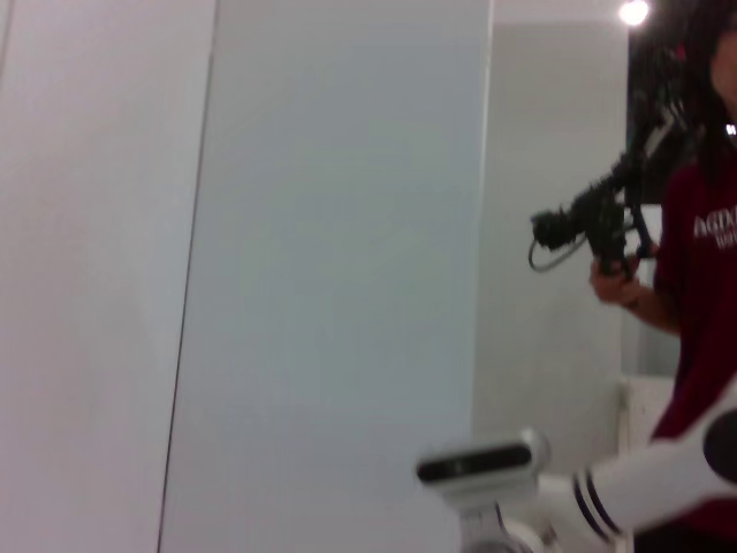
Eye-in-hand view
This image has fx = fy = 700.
(1) Given 50 centimeters, is the dark red shirt seen at (703, 265) nearer the camera than that?
Solution: No.
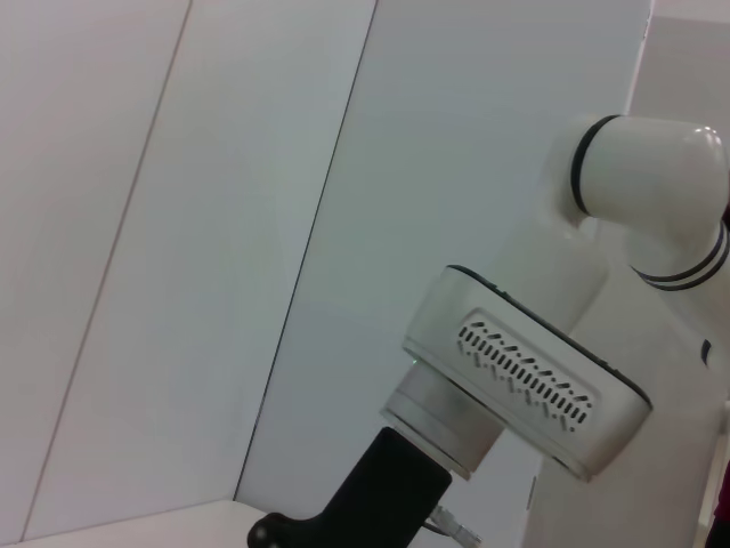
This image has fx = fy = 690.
(2) Given 50 centimeters, is the spot at (26, 469) nearer the camera than that?
Solution: No.
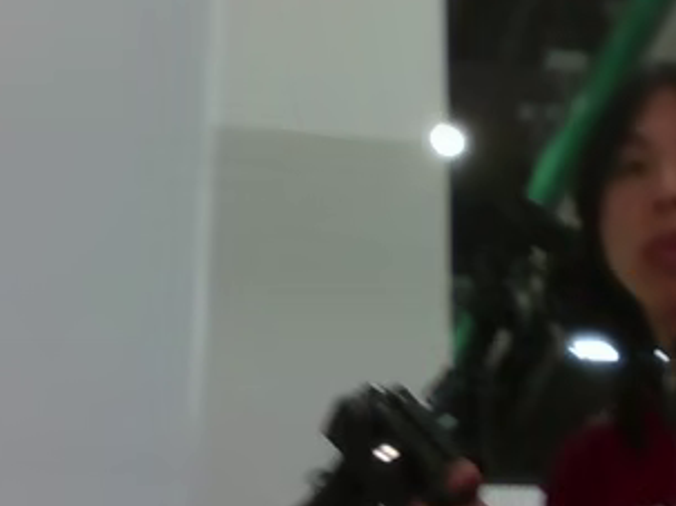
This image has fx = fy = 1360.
(3) Given 50 centimeters, is the spot at (351, 435) nearer the camera than that?
Solution: No.
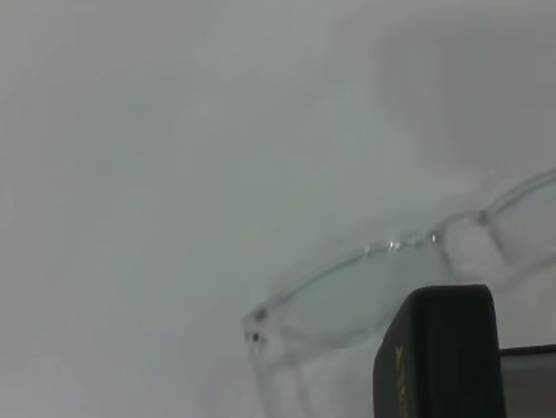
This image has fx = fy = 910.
(4) Given 80 centimeters, is the spot at (66, 348) nearer the camera than that?
Solution: Yes.
